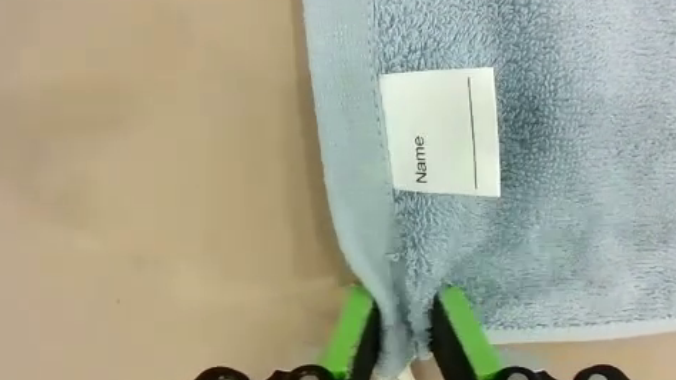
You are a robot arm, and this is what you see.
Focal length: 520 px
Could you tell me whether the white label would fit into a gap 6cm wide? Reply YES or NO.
YES

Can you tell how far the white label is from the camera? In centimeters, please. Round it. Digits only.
14

